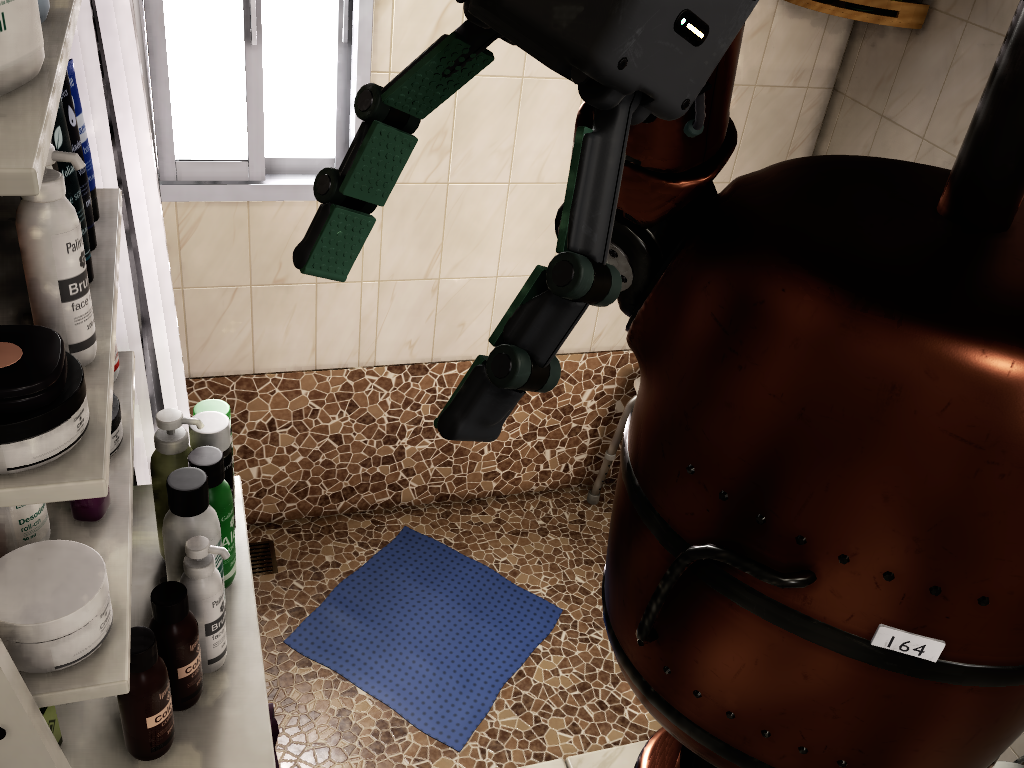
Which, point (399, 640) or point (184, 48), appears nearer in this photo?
point (184, 48)

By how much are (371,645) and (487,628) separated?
287 mm

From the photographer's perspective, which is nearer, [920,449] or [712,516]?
[920,449]

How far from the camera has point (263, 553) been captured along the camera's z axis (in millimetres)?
2422

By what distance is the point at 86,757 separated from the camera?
0.785 metres

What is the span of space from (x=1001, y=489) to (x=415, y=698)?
1.748m

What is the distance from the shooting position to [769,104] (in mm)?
2267

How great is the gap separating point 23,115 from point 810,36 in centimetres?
207.0

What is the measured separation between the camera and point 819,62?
2244mm

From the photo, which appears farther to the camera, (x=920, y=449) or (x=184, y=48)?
(x=184, y=48)

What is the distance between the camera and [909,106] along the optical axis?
206.2cm

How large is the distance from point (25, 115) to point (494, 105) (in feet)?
5.415

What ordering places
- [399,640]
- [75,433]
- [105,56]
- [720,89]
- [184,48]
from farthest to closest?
[399,640]
[184,48]
[105,56]
[720,89]
[75,433]

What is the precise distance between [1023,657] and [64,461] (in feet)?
2.088

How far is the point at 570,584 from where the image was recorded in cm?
246.8

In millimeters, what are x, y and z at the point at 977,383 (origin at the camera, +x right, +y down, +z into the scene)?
(276, 0, 554)

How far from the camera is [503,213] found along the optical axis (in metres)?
2.215

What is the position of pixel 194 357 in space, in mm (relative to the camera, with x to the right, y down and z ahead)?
(-740, -62, 2182)

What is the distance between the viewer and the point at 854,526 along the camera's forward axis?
61.3 cm

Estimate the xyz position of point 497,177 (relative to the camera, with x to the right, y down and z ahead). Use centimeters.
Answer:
(-3.3, -47.6, 215.7)

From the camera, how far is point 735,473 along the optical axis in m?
0.653

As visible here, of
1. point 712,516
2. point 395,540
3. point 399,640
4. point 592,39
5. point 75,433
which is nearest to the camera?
point 592,39

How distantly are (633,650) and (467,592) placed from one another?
5.325 feet
